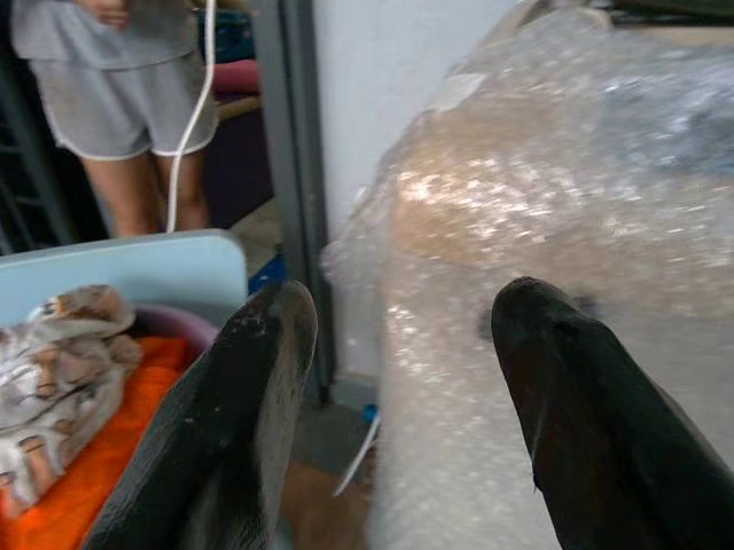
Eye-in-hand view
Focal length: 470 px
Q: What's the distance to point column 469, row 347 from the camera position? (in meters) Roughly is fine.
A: The depth is 0.24 meters.
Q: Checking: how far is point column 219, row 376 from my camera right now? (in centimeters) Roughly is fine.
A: Its depth is about 7 centimeters.
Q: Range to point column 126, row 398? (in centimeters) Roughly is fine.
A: It's 38 centimeters away.
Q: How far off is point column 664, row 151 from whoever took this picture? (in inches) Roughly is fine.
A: I'd say 7 inches.
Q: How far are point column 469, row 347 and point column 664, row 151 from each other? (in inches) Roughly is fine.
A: Roughly 5 inches in a straight line.
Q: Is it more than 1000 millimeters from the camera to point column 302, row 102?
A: nope
